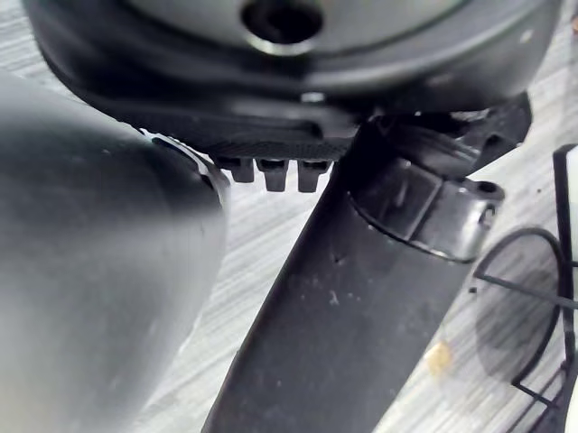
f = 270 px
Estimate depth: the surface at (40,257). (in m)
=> That's 0.066 m.
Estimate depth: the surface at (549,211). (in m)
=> That's 1.068 m.
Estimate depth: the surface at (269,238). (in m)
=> That's 0.674 m.
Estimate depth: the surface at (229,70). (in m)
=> That's 0.046 m.
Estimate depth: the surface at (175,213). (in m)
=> That's 0.115 m.
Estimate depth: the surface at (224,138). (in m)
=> That's 0.068 m.
